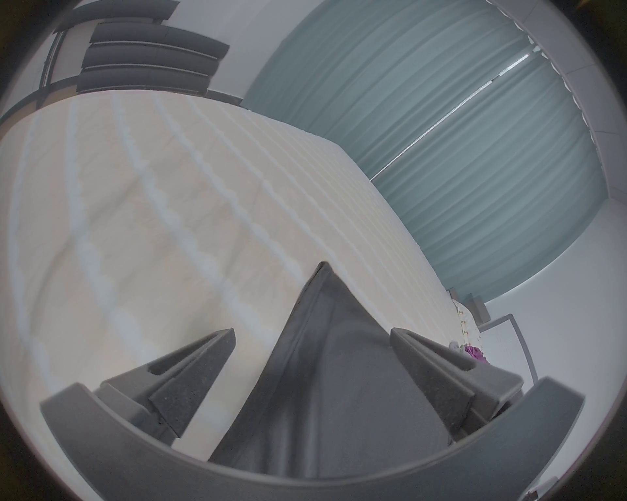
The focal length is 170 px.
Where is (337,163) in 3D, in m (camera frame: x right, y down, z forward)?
(0.107, -0.381, 0.684)

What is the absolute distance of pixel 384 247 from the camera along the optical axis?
469mm

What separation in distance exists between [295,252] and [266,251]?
0.04 metres

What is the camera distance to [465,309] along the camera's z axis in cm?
102.6

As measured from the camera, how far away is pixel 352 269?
0.28 m

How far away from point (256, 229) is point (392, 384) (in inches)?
11.04

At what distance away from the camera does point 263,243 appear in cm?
18.4

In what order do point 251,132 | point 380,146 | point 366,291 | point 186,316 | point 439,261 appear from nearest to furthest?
1. point 186,316
2. point 366,291
3. point 251,132
4. point 380,146
5. point 439,261

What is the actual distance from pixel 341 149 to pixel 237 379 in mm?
1258

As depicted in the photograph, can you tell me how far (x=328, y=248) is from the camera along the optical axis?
0.869 ft

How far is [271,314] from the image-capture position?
0.482 ft

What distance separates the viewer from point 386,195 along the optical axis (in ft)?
4.29

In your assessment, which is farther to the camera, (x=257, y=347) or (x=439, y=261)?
(x=439, y=261)

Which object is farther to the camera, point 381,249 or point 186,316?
point 381,249

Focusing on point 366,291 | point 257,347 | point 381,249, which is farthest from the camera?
point 381,249

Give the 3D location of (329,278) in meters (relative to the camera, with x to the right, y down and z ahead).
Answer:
(0.021, 0.035, 0.213)

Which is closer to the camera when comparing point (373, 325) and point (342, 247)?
point (373, 325)

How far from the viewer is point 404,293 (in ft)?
1.32

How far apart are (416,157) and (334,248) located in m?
1.33

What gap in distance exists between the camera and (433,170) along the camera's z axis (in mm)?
1072

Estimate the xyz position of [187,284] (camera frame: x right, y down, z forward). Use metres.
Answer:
(-0.096, 0.026, 0.111)

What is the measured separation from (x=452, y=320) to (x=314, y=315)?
1.05 meters

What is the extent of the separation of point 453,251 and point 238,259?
1712 millimetres
